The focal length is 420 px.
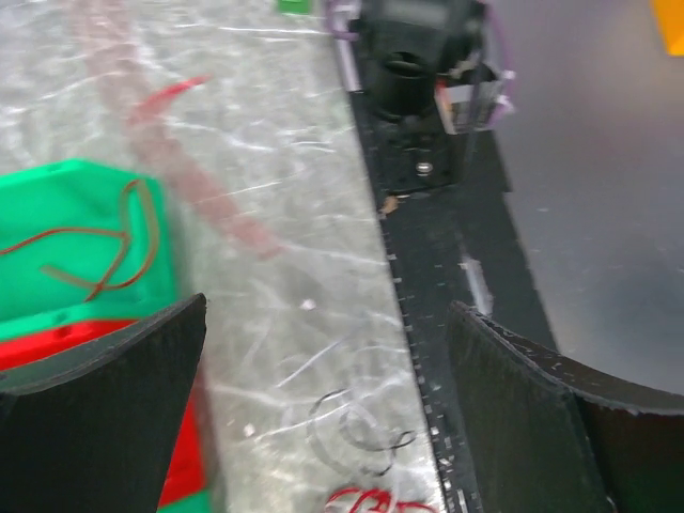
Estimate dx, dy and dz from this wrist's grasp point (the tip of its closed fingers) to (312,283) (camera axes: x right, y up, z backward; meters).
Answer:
(-0.018, -0.003, -0.204)

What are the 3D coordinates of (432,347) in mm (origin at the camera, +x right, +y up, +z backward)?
(74, -71, -337)

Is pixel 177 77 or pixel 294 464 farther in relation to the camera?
pixel 177 77

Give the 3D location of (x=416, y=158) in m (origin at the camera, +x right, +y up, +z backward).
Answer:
(0.068, 0.091, -0.377)

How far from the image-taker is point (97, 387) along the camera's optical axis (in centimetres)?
8.4

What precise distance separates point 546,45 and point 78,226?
48.5 centimetres

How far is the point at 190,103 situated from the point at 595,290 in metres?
0.408

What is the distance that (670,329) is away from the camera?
1.118 ft

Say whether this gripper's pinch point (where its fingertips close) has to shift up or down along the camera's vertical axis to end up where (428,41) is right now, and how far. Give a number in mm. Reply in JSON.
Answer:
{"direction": "up", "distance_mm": 162}

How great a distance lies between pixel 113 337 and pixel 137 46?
43.3cm

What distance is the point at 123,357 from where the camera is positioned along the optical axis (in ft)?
0.307

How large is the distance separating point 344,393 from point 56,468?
26.9 cm

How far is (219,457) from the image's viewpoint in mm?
313

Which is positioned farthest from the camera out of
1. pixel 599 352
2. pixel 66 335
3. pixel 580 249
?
pixel 580 249

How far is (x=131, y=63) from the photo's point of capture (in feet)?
1.386

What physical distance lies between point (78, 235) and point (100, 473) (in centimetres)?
33.6

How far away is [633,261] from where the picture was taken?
0.357 metres

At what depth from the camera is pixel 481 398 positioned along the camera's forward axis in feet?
0.358

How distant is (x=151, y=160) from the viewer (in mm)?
388

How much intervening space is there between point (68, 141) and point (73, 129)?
13 millimetres

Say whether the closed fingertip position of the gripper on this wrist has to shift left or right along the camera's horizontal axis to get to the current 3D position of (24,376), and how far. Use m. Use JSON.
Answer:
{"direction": "left", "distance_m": 0.054}

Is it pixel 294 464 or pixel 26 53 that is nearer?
pixel 294 464

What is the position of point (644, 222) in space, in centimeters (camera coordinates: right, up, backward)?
(27.0, 3.2, -36.7)

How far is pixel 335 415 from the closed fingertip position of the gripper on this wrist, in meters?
0.201

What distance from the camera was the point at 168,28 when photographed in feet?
1.432

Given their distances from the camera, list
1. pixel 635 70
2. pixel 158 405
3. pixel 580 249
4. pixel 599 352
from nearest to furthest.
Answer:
1. pixel 158 405
2. pixel 599 352
3. pixel 580 249
4. pixel 635 70

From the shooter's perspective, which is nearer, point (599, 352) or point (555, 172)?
point (599, 352)
